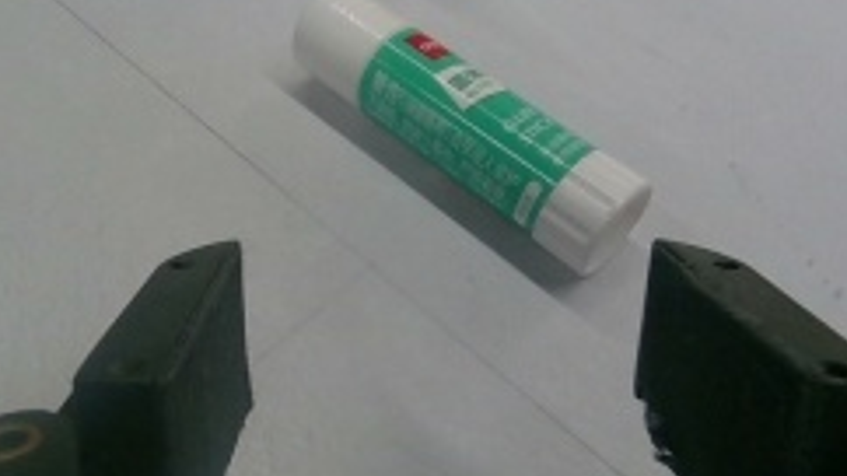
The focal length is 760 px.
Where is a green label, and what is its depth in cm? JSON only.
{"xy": [463, 120], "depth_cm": 17.5}
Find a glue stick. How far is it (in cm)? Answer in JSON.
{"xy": [565, 194], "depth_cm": 16.4}
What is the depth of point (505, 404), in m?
0.162
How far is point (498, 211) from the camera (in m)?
0.180
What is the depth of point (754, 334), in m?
0.076
